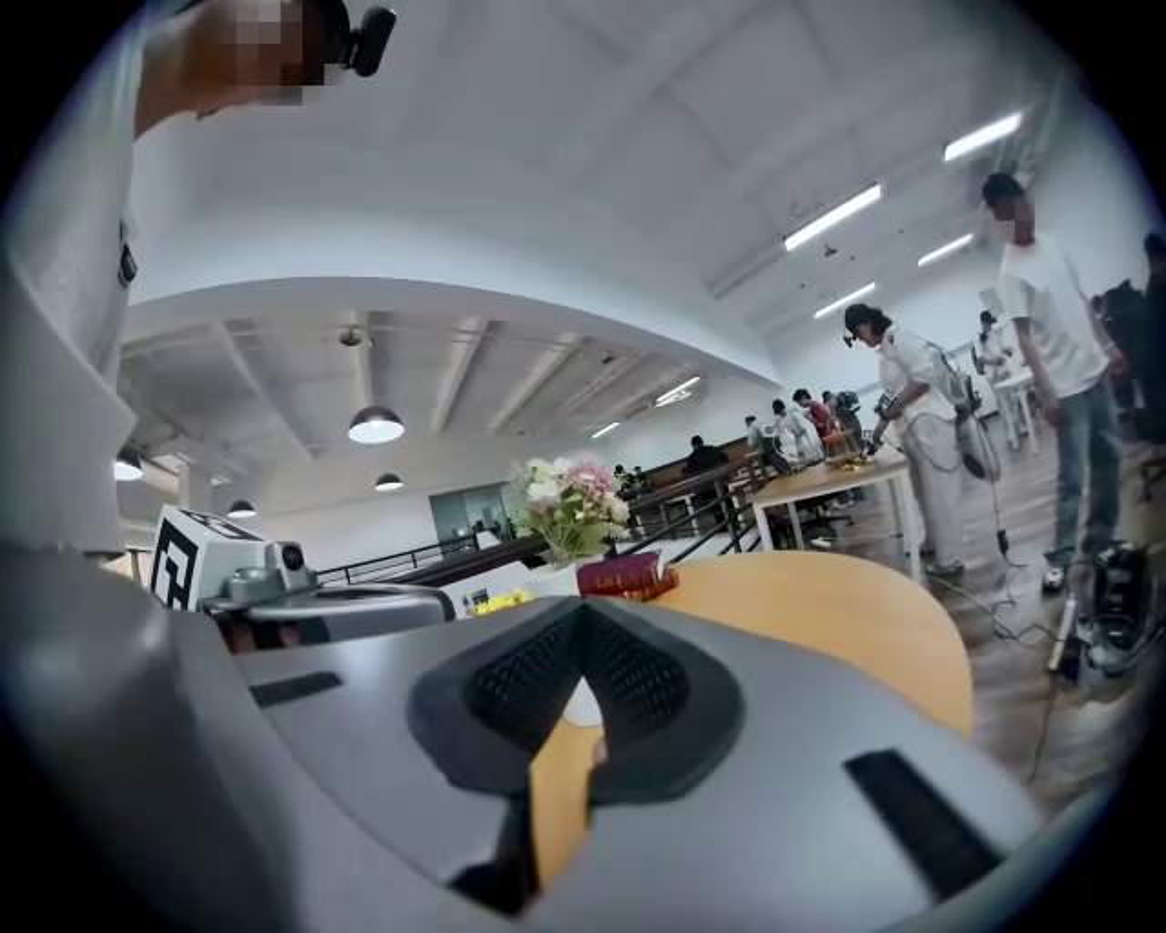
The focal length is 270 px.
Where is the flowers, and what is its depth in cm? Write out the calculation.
Location: (569, 496)
Edge pixels: (525, 512), (627, 512)
Apparent span = 627 - 525 = 102 px
Actual span ≈ 13.6 cm
Distance from the camera = focal length * actual span / apparent span = 270 * 13.6 / 102 = 36.0 cm
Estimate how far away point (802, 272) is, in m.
3.073
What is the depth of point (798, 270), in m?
3.039
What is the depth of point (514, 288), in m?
1.235
